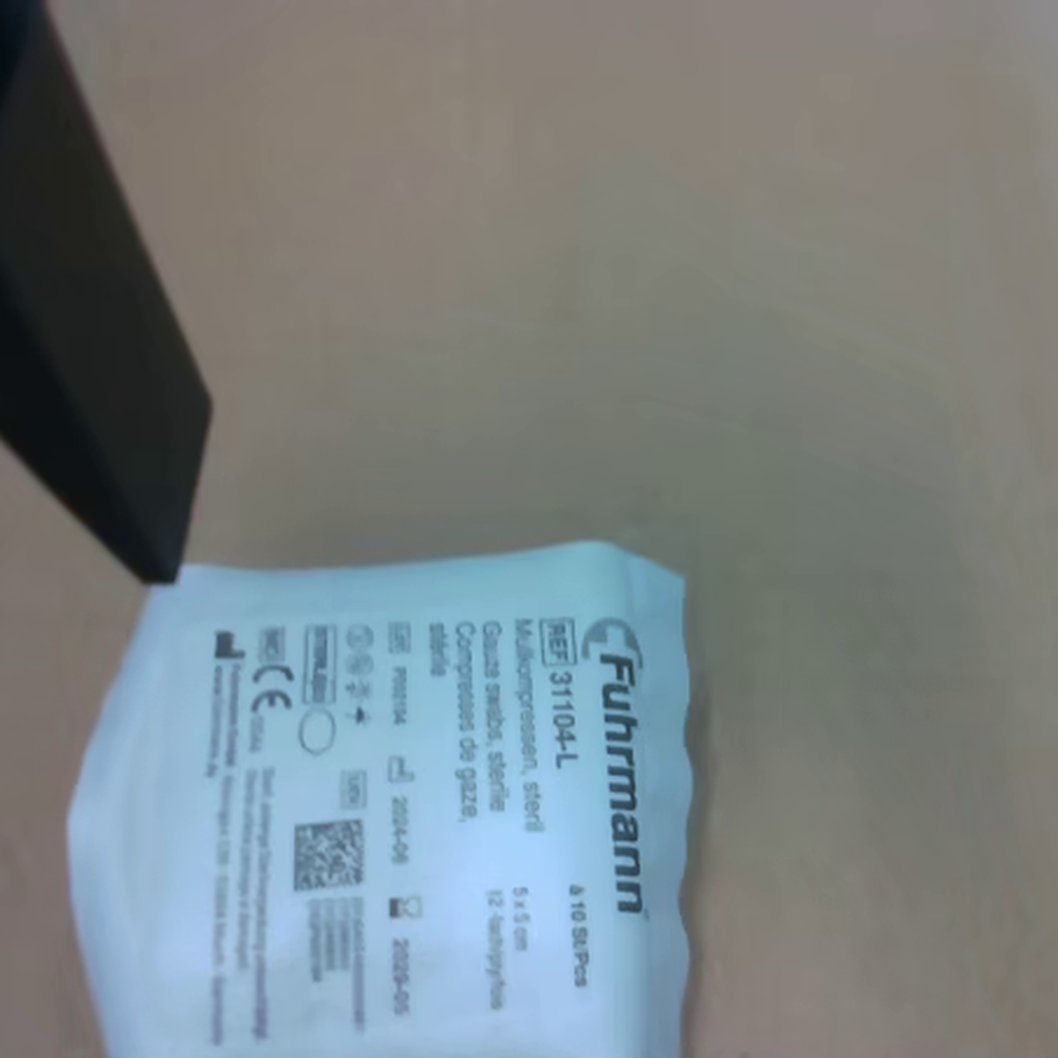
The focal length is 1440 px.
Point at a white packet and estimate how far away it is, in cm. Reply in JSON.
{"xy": [360, 865], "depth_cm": 18.1}
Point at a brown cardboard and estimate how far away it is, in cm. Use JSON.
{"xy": [823, 304], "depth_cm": 28.0}
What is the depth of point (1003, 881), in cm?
22.2
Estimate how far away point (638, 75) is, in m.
0.31
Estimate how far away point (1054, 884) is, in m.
0.22
